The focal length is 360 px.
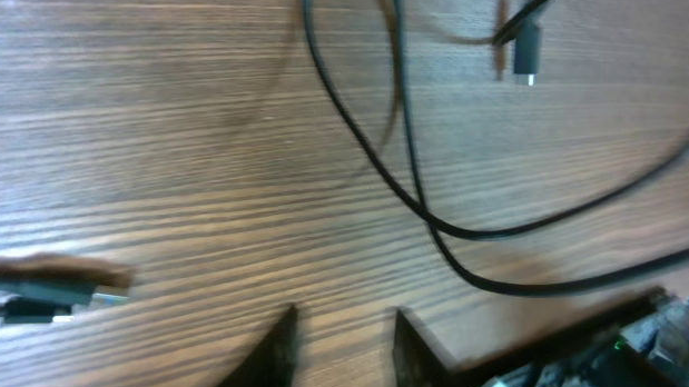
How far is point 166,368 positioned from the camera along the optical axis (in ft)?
0.660

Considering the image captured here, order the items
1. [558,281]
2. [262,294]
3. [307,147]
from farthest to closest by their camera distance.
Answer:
1. [558,281]
2. [262,294]
3. [307,147]

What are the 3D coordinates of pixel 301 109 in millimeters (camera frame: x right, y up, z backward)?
(-20, 38, -165)

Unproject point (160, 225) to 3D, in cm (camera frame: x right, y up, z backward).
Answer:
(-8.3, -1.4, -16.4)

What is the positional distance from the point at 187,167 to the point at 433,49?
128 mm

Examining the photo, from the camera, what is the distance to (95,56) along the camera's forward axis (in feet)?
0.418

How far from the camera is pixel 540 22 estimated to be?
19.5 cm

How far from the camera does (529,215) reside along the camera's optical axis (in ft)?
0.886

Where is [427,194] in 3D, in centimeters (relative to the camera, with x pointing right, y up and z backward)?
(5.1, 0.0, -21.9)

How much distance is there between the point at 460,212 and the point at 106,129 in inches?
7.83

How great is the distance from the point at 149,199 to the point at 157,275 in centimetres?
4.1

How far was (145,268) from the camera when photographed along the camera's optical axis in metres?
0.170

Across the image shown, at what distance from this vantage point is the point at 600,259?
35.1cm

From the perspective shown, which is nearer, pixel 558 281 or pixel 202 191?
pixel 202 191

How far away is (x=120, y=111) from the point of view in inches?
5.43

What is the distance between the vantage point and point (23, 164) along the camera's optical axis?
13.3 centimetres

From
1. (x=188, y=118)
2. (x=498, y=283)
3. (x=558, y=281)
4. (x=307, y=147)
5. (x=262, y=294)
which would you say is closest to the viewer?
(x=188, y=118)

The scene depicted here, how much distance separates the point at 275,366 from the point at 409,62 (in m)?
0.151

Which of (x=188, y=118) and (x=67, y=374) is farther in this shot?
(x=67, y=374)

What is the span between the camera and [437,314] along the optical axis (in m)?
0.282

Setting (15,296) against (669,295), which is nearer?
(15,296)

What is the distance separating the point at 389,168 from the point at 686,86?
0.263 metres

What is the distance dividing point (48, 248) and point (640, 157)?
0.401 metres
